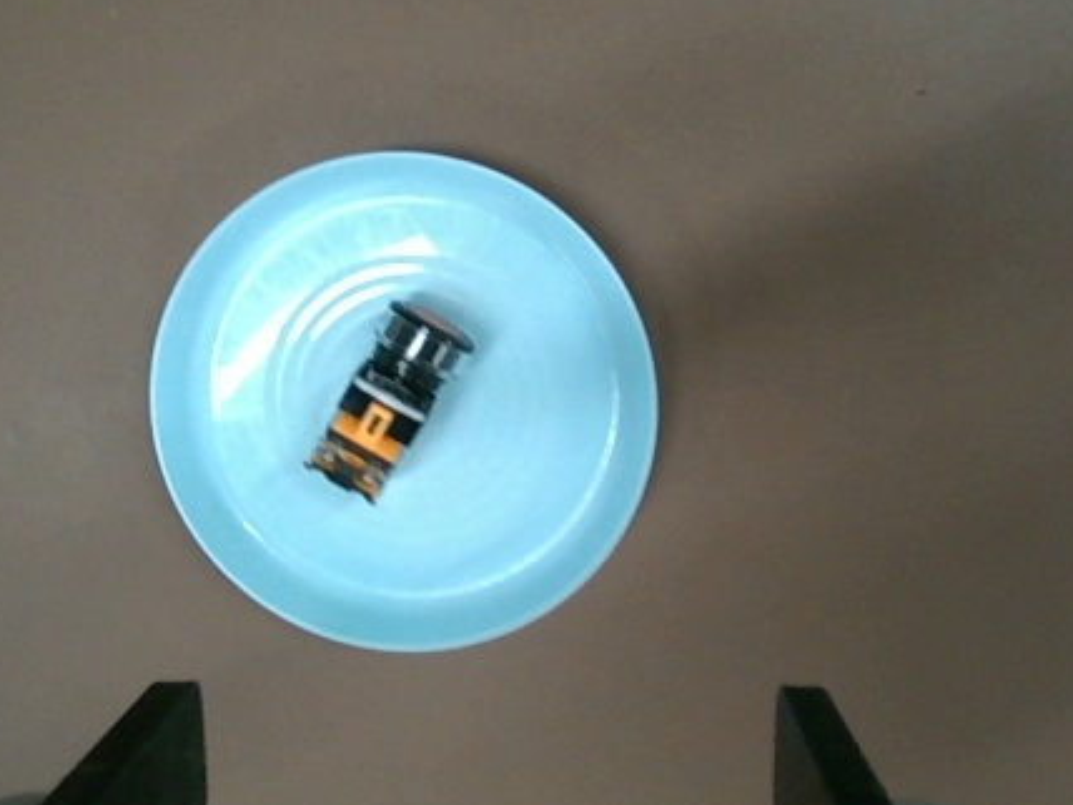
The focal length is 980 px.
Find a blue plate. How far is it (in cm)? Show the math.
Pixel: (520, 487)
Opposite edges: (151, 401), (655, 401)
Size in pixels = 655 - 151 = 504 px
True size ≈ 18.4 cm
Distance = focal length × true size / size in pixels = 980 × 18.4 / 504 = 35.8 cm
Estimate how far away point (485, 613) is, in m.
0.372
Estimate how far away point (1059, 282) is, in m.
0.364
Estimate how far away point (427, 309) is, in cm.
36.1
